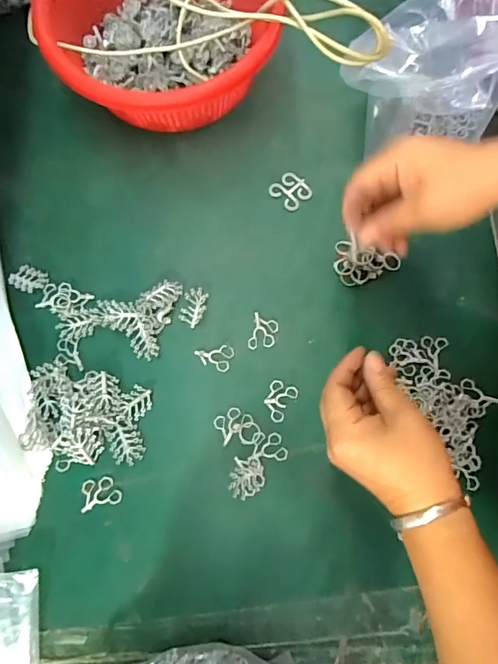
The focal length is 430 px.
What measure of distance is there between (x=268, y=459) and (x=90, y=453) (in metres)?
0.156

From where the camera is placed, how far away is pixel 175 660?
1.058 feet

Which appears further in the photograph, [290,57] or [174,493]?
[290,57]

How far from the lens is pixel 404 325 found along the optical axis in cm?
40.7

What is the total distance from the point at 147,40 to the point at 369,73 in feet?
0.772

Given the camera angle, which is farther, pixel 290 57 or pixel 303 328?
pixel 290 57

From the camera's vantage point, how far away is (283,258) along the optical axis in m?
0.425

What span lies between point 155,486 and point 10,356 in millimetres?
176

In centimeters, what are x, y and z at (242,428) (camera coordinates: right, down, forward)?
(-0.6, 8.7, 38.8)

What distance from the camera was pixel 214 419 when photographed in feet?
1.284

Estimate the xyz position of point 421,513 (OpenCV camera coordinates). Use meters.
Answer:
(0.105, 0.111, 0.262)

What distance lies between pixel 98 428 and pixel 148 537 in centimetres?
10.3

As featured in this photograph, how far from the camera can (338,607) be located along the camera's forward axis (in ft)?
1.171

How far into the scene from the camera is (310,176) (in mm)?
443

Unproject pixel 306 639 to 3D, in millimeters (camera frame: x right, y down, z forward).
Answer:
(47, 250, 350)

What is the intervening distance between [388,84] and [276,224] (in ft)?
0.496

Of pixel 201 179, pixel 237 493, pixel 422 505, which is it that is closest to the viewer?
pixel 422 505

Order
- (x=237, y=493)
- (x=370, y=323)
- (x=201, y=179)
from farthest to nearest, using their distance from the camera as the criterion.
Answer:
(x=201, y=179) → (x=370, y=323) → (x=237, y=493)

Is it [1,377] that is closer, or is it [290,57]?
[1,377]

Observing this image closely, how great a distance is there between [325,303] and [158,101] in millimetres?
232

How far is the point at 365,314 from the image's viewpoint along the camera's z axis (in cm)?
40.9

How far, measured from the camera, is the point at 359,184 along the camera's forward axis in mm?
312

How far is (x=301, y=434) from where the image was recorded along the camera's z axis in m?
0.384
